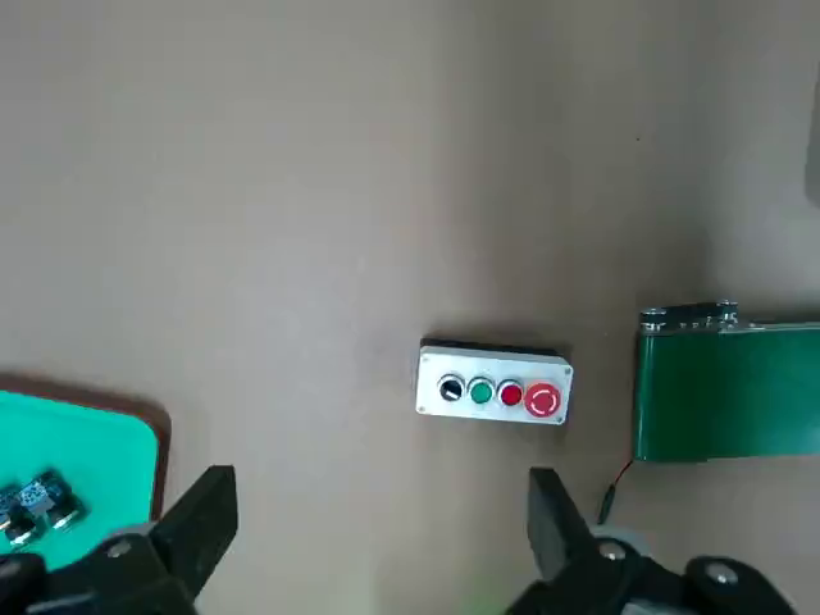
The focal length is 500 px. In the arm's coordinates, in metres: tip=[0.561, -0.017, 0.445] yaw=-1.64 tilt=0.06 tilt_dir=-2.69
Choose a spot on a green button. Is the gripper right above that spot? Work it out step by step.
Green button: pixel (482, 391)
Spot straight below the gripper: (400, 290)
Gap right in the picture ≈ 0.089 m
Gap up in the picture ≈ -0.102 m
Picture right, in the arm's axes = (cos(yaw), sin(yaw)) = (cos(-1.64), sin(-1.64)) = (-0.069, -0.998)
Picture up, in the arm's axes = (-sin(yaw), cos(yaw)) = (0.998, -0.069)
Move = gap right × picture right + gap up × picture up = 0.089 × (-0.069, -0.998) + (-0.102) × (0.998, -0.069) = (-0.108, -0.082) m
New position = tip + move = (0.561, -0.017) + (-0.108, -0.082) = (0.453, -0.099) m
Length of the move = √((-0.108)² + (-0.082)²) = 0.136 m
Lined up (within 0.02 m)? 0.136 ≥ 0.02, so no
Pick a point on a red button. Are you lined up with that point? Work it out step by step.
Red button: pixel (542, 400)
Spot straight below the gripper: (400, 290)
Gap right in the picture ≈ 0.153 m
Gap up in the picture ≈ -0.110 m
Picture right, in the arm's axes = (cos(yaw), sin(yaw)) = (cos(-1.64), sin(-1.64)) = (-0.069, -0.998)
Picture up, in the arm's axes = (-sin(yaw), cos(yaw)) = (0.998, -0.069)
Move = gap right × picture right + gap up × picture up = 0.153 × (-0.069, -0.998) + (-0.110) × (0.998, -0.069) = (-0.120, -0.145) m
New position = tip + move = (0.561, -0.017) + (-0.120, -0.145) = (0.441, -0.162) m
Length of the move = √((-0.120)² + (-0.145)²) = 0.188 m
Lined up (within 0.02 m)? 0.188 ≥ 0.02, so no
